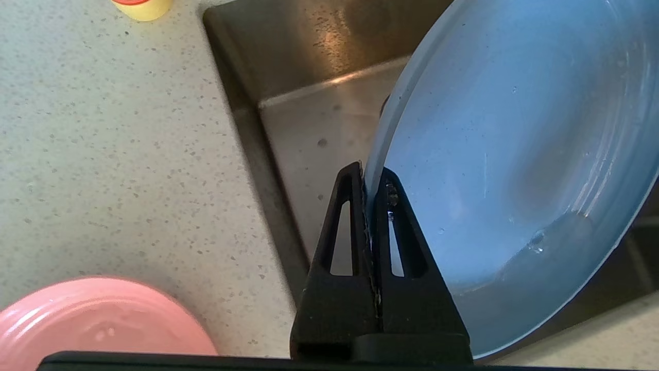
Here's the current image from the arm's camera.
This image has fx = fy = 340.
The spot at pixel x=125, y=321 appears at a camera distance of 0.252m.
Looking through the camera, the spot at pixel x=182, y=304 is about 0.262m away.
The z-distance from the camera to the spot at pixel x=85, y=82 is 0.297m.
Measured in 3D, the distance from the spot at pixel x=277, y=90 to the spot at pixel x=74, y=178 is 0.305m.
